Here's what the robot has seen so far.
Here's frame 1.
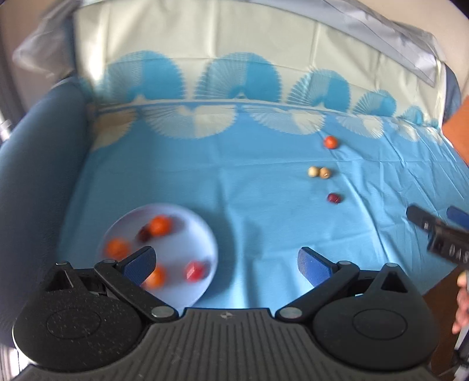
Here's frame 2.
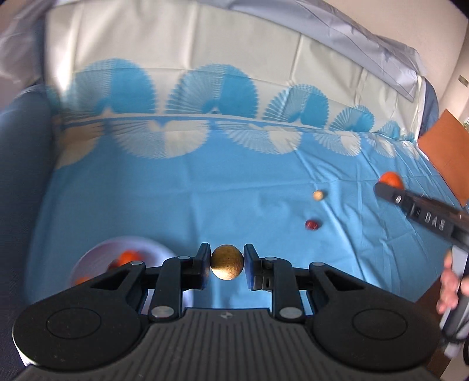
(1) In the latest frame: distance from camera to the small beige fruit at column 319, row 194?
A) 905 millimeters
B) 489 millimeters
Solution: B) 489 millimeters
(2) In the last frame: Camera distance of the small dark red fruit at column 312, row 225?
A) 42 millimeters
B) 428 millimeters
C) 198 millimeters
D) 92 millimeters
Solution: B) 428 millimeters
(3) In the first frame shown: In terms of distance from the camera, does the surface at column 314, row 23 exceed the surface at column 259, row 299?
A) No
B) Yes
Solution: B) Yes
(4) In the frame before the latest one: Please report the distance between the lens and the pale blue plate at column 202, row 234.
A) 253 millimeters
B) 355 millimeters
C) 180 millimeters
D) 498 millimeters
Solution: B) 355 millimeters
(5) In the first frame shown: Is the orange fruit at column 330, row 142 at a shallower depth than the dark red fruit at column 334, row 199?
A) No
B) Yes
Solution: A) No
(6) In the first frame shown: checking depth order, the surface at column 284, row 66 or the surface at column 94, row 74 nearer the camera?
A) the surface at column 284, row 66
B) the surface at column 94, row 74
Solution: B) the surface at column 94, row 74
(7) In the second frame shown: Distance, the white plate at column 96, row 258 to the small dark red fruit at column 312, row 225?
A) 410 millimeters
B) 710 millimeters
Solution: A) 410 millimeters
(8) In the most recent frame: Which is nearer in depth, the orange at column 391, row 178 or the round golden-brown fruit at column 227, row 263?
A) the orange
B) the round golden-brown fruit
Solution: B) the round golden-brown fruit
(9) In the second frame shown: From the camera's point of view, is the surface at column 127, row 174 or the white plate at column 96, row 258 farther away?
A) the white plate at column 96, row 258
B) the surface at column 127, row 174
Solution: B) the surface at column 127, row 174
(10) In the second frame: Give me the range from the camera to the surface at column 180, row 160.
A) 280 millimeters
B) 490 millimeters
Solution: B) 490 millimeters
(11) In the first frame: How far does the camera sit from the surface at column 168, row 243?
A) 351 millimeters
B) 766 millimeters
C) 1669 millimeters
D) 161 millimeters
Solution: A) 351 millimeters
